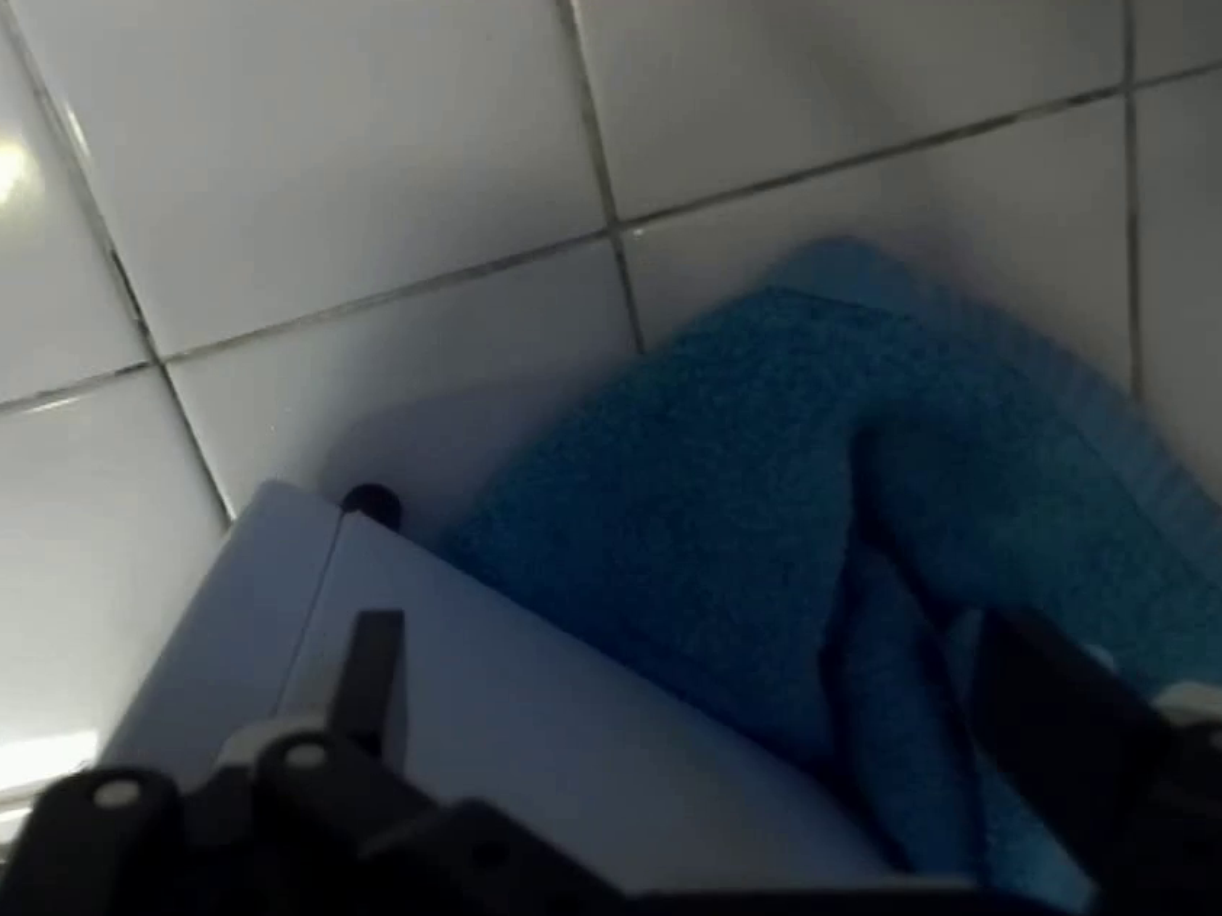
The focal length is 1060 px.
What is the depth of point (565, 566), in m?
0.255
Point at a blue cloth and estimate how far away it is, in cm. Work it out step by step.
Position in the image: (704, 521)
Edges: (782, 758), (1060, 347)
Apparent size = √((1060 − 782)² + (758 − 347)²) = 496 px
Real size ≈ 11.5 cm
Depth = focal length × real size ÷ apparent size = 1060 × 11.5 ÷ 496 = 24.6 cm
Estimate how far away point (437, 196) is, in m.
0.239
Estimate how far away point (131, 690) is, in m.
0.299
